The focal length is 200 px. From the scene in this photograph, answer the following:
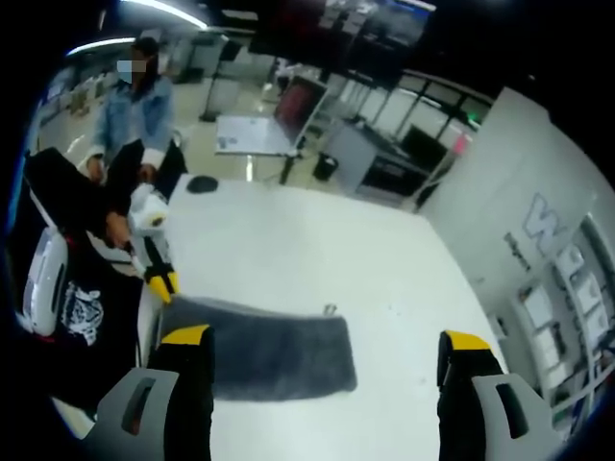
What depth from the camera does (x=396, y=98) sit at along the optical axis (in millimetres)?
3761

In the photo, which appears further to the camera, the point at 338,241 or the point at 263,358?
the point at 338,241

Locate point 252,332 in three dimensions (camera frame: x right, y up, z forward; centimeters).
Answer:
(-11.7, -16.0, 31.2)

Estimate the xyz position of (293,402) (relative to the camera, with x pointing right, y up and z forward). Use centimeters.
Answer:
(-4.6, -28.1, 26.6)

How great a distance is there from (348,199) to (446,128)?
350.1cm

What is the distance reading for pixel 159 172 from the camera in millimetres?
709

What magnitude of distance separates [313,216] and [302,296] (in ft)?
0.94

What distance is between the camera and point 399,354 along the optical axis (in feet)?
1.34

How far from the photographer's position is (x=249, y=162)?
7.282ft

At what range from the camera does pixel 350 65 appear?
1.339 ft

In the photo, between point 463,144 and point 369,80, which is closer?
point 369,80

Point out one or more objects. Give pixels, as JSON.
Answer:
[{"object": "denim jacket", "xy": [135, 115]}]

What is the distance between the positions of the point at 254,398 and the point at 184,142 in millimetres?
1283

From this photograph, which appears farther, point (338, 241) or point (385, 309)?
point (338, 241)

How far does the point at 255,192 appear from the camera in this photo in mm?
605

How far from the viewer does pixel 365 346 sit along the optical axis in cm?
39.8

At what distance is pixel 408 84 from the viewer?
3364mm

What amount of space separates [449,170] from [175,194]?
286.8cm
